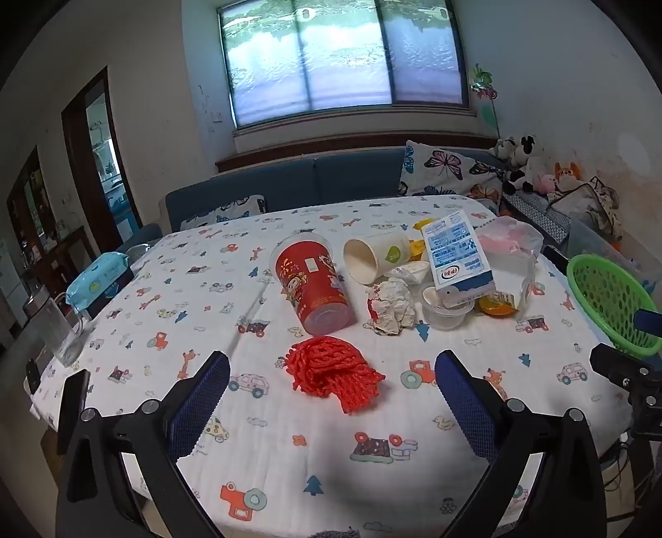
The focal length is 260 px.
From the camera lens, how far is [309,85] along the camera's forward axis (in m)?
1.636

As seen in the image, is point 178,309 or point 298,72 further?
point 298,72

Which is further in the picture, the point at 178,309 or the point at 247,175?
the point at 247,175

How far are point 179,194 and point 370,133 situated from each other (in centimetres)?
138.1

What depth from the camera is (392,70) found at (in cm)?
151.6

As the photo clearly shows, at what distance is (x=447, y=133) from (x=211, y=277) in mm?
1779

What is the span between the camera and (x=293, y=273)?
301 mm

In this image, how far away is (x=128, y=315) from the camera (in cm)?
38.5

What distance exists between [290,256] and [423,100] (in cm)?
216.1

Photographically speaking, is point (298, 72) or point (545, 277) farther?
point (298, 72)

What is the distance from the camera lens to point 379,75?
1.550 m

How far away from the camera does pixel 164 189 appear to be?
151.3 cm

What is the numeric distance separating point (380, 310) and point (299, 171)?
4.120 ft

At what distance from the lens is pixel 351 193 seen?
1.342m

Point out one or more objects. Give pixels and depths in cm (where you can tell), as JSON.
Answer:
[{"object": "milk carton", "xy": [457, 259], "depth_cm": 25.2}, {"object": "red cup", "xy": [317, 286], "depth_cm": 28.0}, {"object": "bright window", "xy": [344, 62]}, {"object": "worktop", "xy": [290, 435], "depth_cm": 20.0}, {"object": "blue sofa", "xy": [315, 182], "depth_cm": 134.1}]

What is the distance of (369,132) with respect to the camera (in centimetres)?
174.6

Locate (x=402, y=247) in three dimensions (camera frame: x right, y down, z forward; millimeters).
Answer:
(105, -50, 359)

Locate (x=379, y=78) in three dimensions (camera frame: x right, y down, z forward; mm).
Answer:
(401, -1662, 1571)
